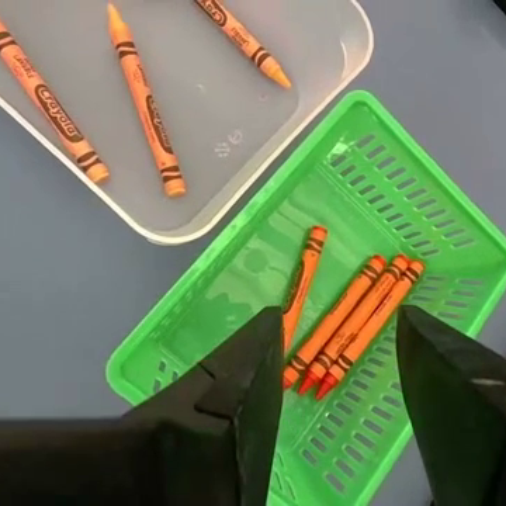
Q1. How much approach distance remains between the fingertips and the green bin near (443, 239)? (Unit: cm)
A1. about 13 centimeters

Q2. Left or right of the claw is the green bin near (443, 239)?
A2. right

